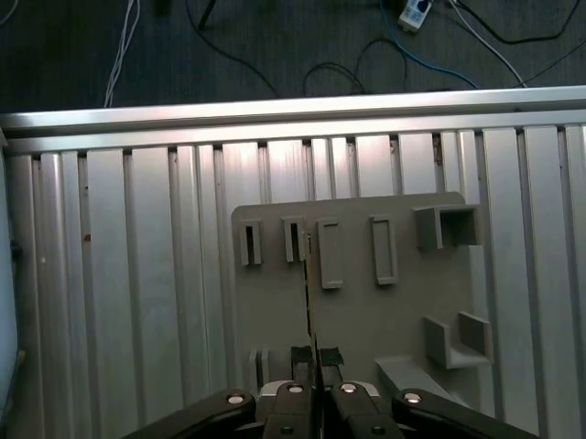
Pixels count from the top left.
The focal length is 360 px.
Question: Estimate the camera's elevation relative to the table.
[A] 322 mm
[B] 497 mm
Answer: A

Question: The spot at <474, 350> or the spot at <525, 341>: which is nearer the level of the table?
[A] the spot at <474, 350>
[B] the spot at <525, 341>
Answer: B

